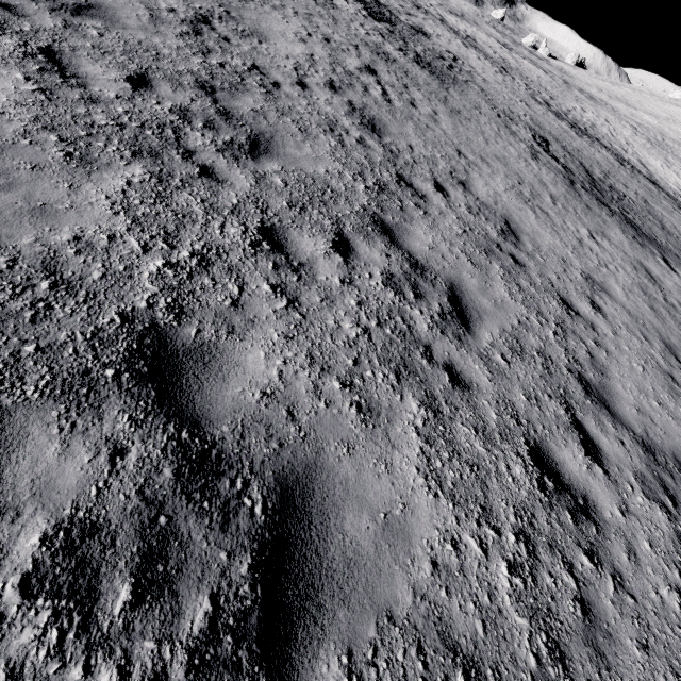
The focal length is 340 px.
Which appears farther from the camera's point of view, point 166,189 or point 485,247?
point 485,247

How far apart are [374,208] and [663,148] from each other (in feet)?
163

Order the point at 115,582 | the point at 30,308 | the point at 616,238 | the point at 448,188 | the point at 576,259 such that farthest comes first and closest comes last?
the point at 616,238 > the point at 576,259 > the point at 448,188 > the point at 30,308 > the point at 115,582

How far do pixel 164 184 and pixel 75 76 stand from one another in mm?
2398

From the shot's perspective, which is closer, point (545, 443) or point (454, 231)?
point (545, 443)

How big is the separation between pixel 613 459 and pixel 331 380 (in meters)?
3.86

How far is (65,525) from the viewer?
187 centimetres

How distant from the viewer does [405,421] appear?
3.34 metres

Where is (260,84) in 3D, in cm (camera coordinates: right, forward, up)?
(-167, 706, 530)

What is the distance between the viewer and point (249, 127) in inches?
228

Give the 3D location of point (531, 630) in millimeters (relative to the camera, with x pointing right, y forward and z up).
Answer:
(1467, 2615, -2227)

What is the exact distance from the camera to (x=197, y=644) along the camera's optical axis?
180 centimetres

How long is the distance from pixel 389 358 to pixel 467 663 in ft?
8.21

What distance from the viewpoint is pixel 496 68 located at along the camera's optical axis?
2869 cm

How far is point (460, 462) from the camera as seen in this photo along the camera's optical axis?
3.31 meters

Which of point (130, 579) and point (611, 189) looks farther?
point (611, 189)

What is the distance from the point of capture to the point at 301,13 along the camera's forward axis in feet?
40.8

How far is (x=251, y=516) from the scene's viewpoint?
2289mm

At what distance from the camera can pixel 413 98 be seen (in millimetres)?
11477

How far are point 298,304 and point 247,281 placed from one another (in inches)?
23.3

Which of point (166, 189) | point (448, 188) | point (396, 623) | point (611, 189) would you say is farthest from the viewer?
point (611, 189)

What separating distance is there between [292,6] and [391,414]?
1594 centimetres

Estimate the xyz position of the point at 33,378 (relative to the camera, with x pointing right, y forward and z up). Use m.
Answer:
(-2.03, 2.25, -0.25)
